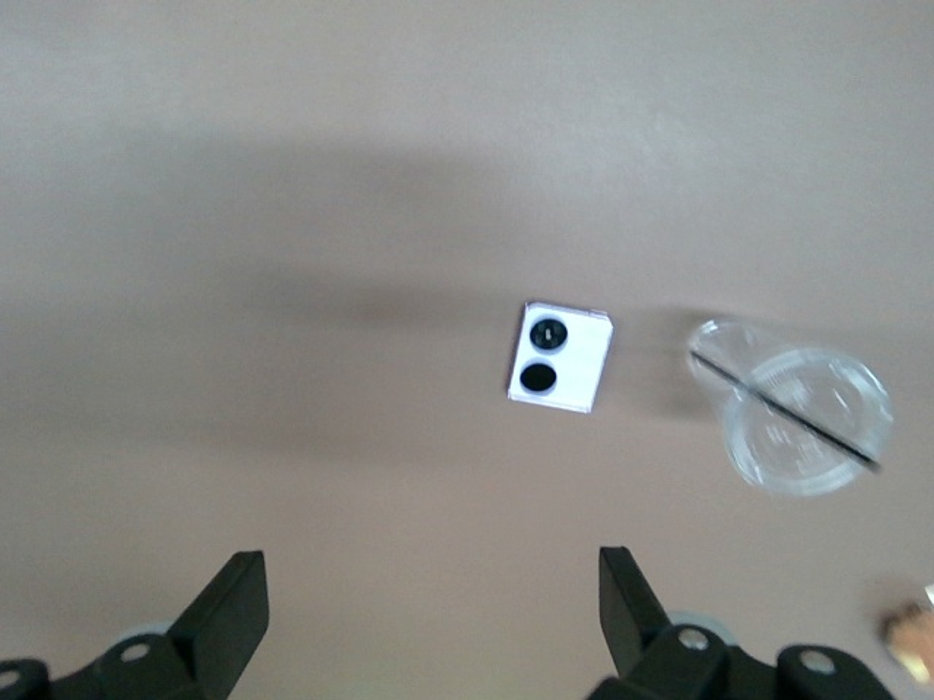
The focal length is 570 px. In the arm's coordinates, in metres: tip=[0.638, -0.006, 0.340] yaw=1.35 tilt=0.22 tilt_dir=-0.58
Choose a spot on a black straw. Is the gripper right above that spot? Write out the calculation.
Black straw: pixel (835, 441)
Where the gripper would land: (483, 299)
Error right in the picture: about 0.212 m
Error up in the picture: about -0.047 m
Picture right, in the arm's axes = (cos(yaw), sin(yaw)) = (cos(1.35), sin(1.35)) = (0.219, 0.976)
Picture up, in the arm's axes = (-sin(yaw), cos(yaw)) = (-0.976, 0.219)
Move = error right * picture right + error up * picture up = 0.212 * (0.219, 0.976) + (-0.047) * (-0.976, 0.219) = (0.092, 0.197) m
New position = tip + move = (0.638, -0.006) + (0.092, 0.197) = (0.730, 0.191) m
Length of the move = sqrt(0.092^2 + 0.197^2) = 0.217 m
Lined up (within 0.02 m)? 0.217 >= 0.02, so no
